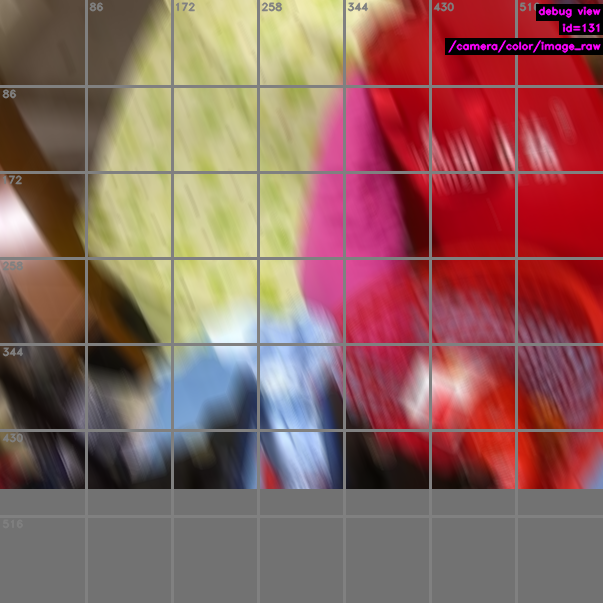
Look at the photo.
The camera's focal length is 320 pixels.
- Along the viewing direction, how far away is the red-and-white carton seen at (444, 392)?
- About 7.6 inches
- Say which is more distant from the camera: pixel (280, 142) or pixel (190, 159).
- Pixel (190, 159)
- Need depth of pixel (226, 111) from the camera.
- About 41.7 inches
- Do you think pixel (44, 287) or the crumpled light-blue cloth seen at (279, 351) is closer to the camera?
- The crumpled light-blue cloth seen at (279, 351)
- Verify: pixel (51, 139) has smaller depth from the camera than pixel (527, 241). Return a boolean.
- False
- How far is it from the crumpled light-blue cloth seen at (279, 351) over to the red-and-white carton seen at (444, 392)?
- About 5.6 inches
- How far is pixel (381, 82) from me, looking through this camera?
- About 13.8 inches
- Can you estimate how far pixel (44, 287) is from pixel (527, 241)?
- About 59.9 inches
